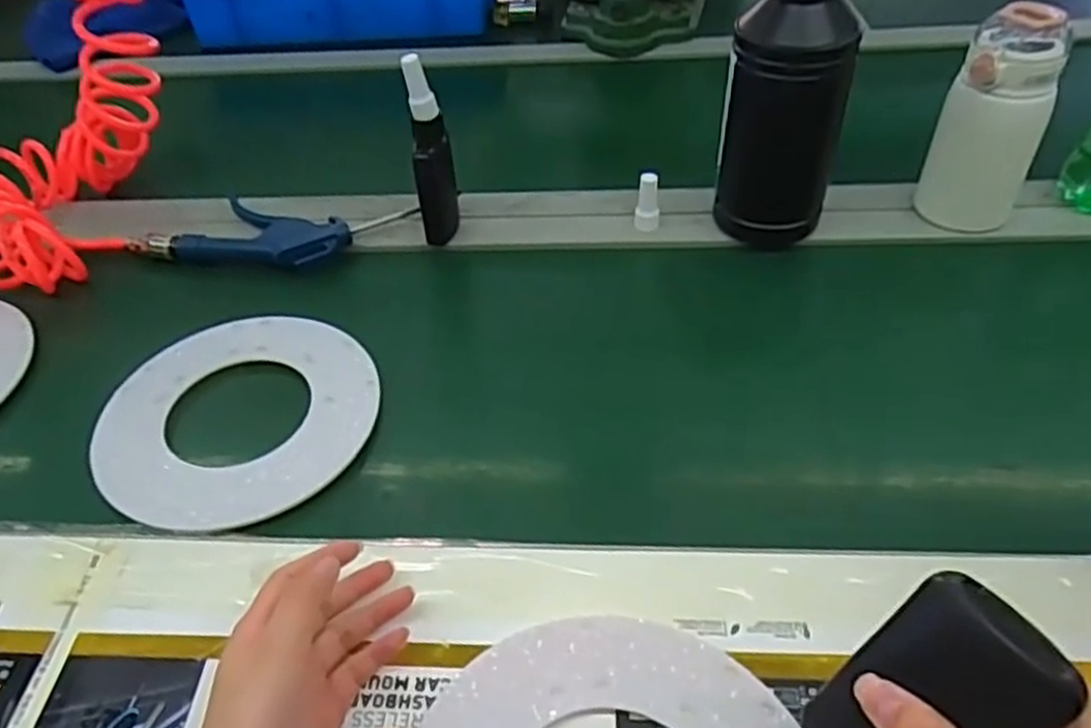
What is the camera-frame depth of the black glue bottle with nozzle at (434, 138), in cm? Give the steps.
Opposite edges: (415, 53), (445, 244)
Real span across the line of sight ≈ 15.9 cm
Span in the image = √((445 − 415)² + (244 − 53)²) = 193 px
Focal length ≈ 800 px
Depth = focal length × real span ÷ span in the image = 800 × 15.9 ÷ 193 = 65.9 cm
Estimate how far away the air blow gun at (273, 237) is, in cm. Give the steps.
Opposite edges: (128, 247), (418, 206)
Real span across the line of sight ≈ 26.1 cm
Span in the image = √((418 − 128)² + (247 − 206)²) = 293 px
Depth = focal length × real span ÷ span in the image = 800 × 26.1 ÷ 293 = 71.3 cm
